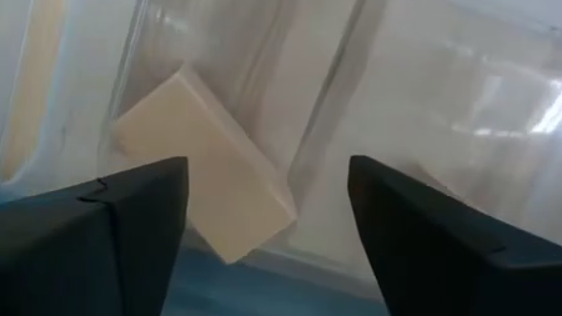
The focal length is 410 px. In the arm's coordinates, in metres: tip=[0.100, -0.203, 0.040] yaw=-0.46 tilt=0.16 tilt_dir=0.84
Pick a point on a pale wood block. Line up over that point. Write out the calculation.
Pale wood block: pixel (179, 124)
Going straight down, the gripper lands at: (254, 134)
Error right in the picture: about -0.026 m
Error up in the picture: about 0.008 m
Picture right, in the arm's axes = (cos(yaw), sin(yaw)) = (cos(-0.46), sin(-0.46)) = (0.896, -0.444)
Picture up, in the arm's axes = (-sin(yaw), cos(yaw)) = (0.444, 0.896)
Move = error right * picture right + error up * picture up = -0.026 * (0.896, -0.444) + 0.008 * (0.444, 0.896) = (-0.020, 0.019) m
Goal = tip + move = (0.100, -0.203) + (-0.020, 0.019) = (0.080, -0.184) m
Distance to move = sqrt((-0.020)^2 + 0.019^2) = 0.028 m
Lined up before the move (within 0.02 m)? 0.028 >= 0.02, so no
